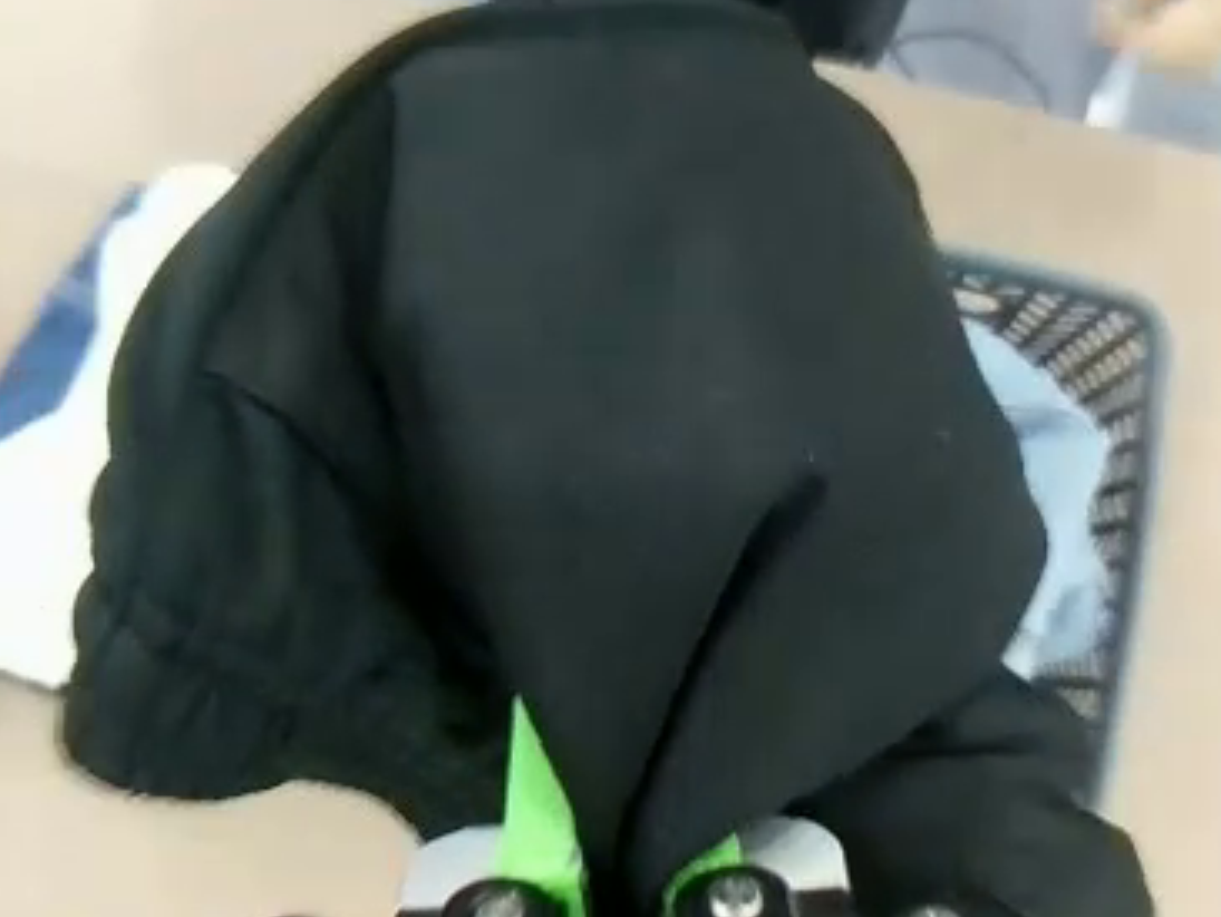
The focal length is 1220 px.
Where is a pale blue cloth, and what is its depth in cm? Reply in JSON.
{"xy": [1058, 436], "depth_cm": 46.4}
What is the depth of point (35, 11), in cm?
65.0
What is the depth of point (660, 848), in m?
0.11
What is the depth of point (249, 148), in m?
0.64
